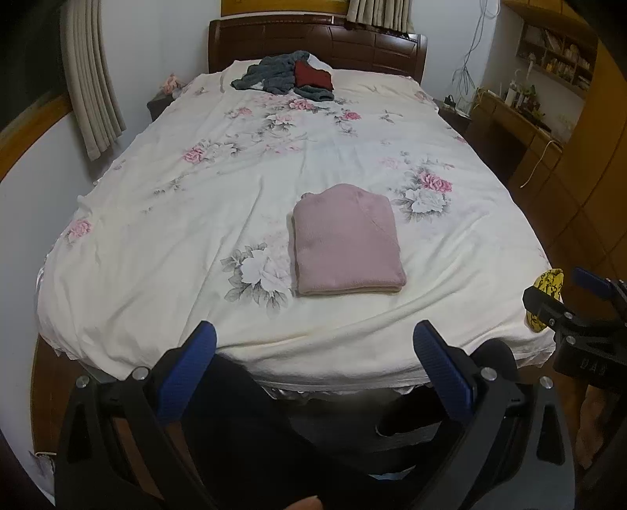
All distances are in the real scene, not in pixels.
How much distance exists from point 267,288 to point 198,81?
5.632ft

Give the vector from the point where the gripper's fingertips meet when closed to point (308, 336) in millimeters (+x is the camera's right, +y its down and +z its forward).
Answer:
(-13, 110, 291)

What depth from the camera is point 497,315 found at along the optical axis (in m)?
0.440

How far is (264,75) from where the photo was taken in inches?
44.20

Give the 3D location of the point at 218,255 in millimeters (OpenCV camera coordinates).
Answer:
(-205, -3, 475)

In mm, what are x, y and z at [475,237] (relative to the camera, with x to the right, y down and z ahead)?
(459, -55, 574)

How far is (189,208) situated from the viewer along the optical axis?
1.818 feet

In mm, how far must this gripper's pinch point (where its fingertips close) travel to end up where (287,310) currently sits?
326

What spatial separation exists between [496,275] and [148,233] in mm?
903

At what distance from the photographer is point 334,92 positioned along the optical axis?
1189 millimetres

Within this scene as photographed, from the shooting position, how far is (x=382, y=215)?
549 millimetres

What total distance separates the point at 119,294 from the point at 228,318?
0.878ft

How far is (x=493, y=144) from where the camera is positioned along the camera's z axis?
159.1 cm

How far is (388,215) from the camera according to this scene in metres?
0.556

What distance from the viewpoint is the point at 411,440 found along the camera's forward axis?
665 mm

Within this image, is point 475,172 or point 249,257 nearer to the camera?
point 249,257

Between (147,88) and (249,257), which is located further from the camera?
(147,88)

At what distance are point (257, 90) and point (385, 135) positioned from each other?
0.831 metres

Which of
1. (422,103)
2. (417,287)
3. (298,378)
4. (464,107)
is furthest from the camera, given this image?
(464,107)

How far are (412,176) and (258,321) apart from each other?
26.04 inches

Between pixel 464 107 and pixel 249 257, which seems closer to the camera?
pixel 249 257

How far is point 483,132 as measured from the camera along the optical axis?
1.673 meters

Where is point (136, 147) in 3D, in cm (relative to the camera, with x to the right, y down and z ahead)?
(-76.9, -46.9, 72.9)

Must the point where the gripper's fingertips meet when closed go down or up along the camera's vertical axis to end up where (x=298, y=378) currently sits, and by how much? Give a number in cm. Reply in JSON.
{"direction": "down", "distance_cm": 18.6}

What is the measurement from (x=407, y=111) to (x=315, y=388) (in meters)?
1.423

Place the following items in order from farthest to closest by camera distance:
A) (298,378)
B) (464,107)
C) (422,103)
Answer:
(464,107)
(422,103)
(298,378)

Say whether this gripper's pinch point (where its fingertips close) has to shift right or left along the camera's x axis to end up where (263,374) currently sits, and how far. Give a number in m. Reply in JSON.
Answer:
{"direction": "left", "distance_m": 0.096}
